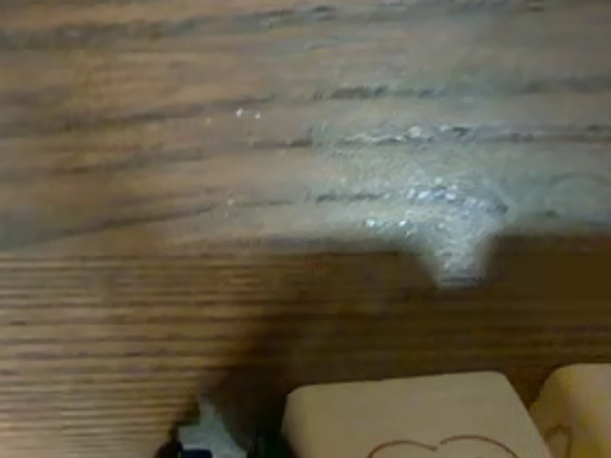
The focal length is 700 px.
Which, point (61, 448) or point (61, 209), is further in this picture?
point (61, 448)

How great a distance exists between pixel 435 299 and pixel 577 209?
0.018 meters

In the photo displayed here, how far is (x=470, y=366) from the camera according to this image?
0.315 feet

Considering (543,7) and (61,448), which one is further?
(61,448)

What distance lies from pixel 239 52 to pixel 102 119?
0.014 m

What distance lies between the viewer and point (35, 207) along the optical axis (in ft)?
0.215

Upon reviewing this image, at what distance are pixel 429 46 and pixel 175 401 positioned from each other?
0.053m

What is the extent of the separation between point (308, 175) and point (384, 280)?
1.8 cm

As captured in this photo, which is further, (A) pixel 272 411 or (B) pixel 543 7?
(A) pixel 272 411

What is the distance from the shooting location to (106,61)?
0.058 m

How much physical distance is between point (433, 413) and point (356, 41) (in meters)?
0.049

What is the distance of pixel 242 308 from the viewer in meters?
0.080

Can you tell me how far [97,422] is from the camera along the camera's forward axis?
0.088 metres

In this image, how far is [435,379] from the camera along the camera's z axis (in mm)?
95

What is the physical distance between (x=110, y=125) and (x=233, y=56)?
0.042 feet

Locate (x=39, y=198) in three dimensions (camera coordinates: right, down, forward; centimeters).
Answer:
(-2.6, -0.3, 6.5)

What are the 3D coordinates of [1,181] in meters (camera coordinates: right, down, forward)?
(-0.029, -0.005, 0.063)

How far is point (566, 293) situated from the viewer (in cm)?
9.1

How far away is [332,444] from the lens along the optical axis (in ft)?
0.275

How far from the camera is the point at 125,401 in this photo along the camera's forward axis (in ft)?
0.283

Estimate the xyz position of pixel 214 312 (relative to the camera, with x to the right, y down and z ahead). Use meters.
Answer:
(-0.011, 0.010, 0.080)
